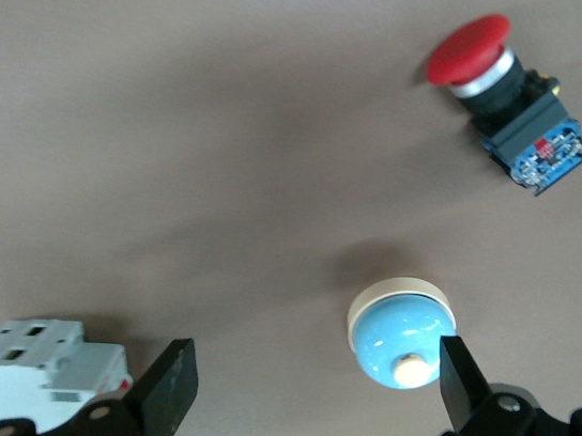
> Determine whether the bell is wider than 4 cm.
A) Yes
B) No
A
